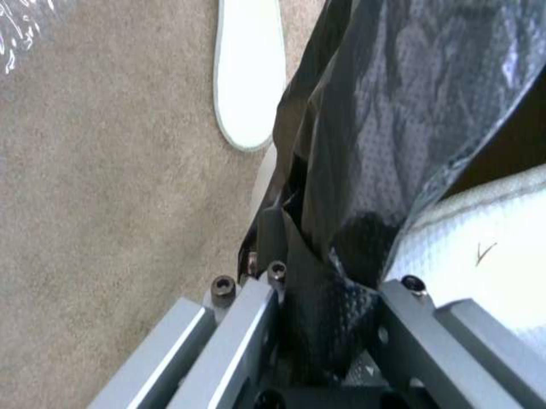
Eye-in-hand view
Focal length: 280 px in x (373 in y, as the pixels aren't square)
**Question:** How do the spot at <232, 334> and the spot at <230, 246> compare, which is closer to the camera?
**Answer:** The spot at <232, 334>

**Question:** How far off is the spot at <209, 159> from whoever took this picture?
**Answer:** 16.7 in

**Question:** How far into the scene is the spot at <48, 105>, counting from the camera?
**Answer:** 11.6 in

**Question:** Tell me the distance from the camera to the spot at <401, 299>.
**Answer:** 3.3 in

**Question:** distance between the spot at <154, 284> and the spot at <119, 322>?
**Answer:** 2.1 in

